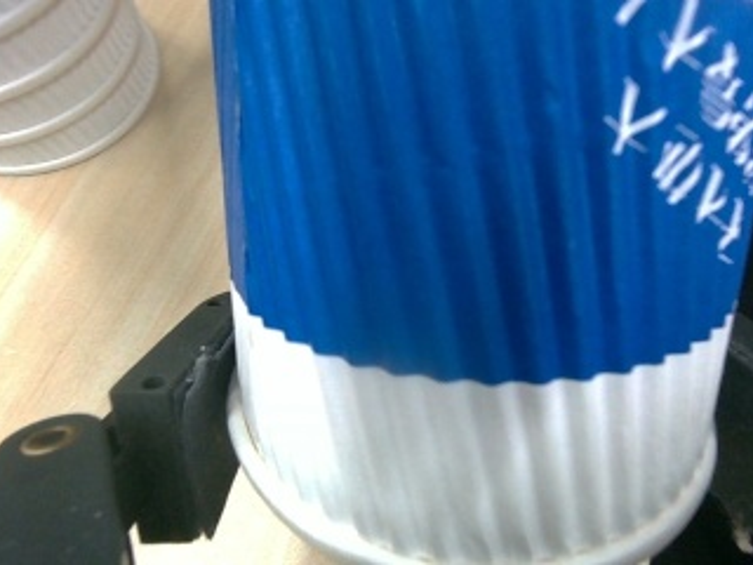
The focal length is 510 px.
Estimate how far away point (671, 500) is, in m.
0.063
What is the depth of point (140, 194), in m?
0.160
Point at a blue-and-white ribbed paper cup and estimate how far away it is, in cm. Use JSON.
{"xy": [492, 154], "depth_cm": 4.3}
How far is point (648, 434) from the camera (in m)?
0.056
